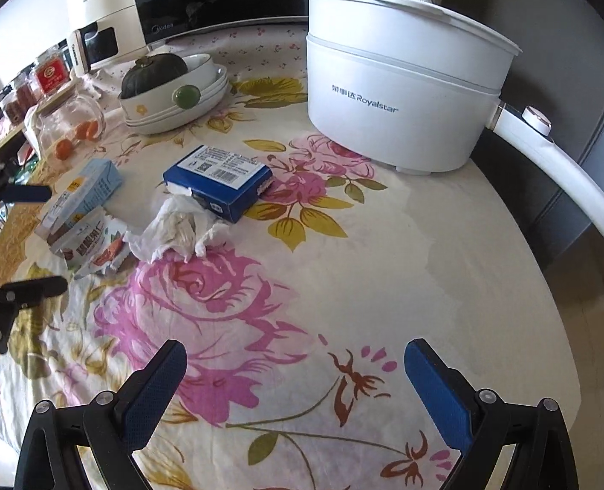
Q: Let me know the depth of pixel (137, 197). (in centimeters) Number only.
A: 24.1
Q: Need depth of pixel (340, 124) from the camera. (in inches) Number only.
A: 9.5
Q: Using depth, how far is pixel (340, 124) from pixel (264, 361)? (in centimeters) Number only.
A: 22.3
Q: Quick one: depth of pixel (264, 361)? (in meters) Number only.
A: 0.150
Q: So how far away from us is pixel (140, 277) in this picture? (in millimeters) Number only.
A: 184
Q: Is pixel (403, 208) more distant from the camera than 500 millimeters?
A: No.
